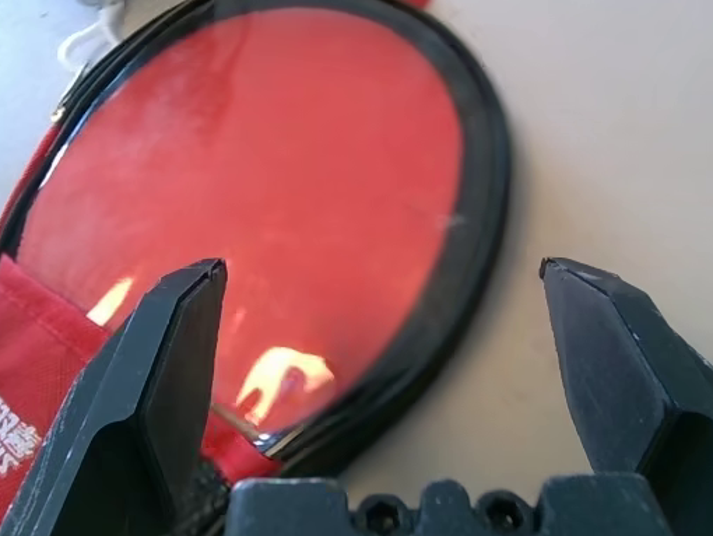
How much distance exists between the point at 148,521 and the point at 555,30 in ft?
0.64

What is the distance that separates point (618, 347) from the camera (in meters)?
0.09

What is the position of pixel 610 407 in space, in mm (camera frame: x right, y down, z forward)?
(42, 23, 92)

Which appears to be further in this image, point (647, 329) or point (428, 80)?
point (428, 80)

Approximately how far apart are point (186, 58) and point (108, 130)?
4.2cm

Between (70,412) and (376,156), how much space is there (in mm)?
132

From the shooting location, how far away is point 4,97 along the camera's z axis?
0.775 feet

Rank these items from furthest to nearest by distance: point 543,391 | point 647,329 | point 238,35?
point 238,35
point 543,391
point 647,329

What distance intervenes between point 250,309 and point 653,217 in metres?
0.12

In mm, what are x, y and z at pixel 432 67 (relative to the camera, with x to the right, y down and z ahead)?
(27, -70, 191)

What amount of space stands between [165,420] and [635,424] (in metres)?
0.07

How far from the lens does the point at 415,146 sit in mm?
182

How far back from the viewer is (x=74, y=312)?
0.584 feet

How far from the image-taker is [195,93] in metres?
0.21

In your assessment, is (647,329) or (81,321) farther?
(81,321)

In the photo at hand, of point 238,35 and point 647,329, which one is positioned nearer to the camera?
point 647,329

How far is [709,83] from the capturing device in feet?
0.58

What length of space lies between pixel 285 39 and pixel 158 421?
170mm

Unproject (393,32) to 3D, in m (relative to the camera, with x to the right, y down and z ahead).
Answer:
(0.014, -0.087, 0.199)

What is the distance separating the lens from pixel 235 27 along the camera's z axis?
0.22 m

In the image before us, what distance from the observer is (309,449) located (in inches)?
5.96

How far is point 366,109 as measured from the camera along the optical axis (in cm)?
19.0

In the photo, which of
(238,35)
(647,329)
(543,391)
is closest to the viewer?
(647,329)
